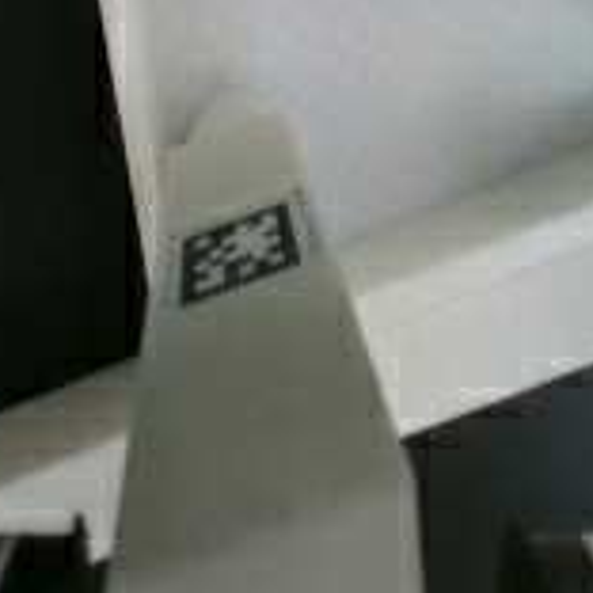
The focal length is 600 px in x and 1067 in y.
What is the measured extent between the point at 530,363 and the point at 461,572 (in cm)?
6.5

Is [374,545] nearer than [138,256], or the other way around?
[374,545]

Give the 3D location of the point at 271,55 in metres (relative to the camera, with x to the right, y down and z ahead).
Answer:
(-0.007, -0.040, 0.176)

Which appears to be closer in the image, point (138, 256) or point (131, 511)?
point (131, 511)

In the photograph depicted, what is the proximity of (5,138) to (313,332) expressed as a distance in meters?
0.130

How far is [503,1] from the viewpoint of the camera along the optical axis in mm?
182

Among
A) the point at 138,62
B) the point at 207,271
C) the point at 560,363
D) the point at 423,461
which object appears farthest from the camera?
the point at 423,461

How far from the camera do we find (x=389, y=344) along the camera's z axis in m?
0.172

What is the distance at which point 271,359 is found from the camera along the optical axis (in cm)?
8.0

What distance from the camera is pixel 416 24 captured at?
0.180m

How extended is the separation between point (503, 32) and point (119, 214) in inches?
4.74

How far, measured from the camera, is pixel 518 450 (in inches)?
8.55

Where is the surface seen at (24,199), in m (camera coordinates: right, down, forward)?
(-0.083, -0.017, 0.177)

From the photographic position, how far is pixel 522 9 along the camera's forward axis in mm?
183

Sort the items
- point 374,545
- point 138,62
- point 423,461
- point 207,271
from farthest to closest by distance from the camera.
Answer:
point 423,461
point 138,62
point 207,271
point 374,545

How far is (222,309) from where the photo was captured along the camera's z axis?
0.091m

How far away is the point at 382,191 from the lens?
18.9 cm

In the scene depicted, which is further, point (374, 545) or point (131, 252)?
point (131, 252)

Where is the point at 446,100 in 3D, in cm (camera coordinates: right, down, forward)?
(4.6, -3.4, 18.6)

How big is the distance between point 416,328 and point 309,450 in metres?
0.111

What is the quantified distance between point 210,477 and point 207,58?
0.393ft

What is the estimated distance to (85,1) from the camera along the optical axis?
16.8 centimetres
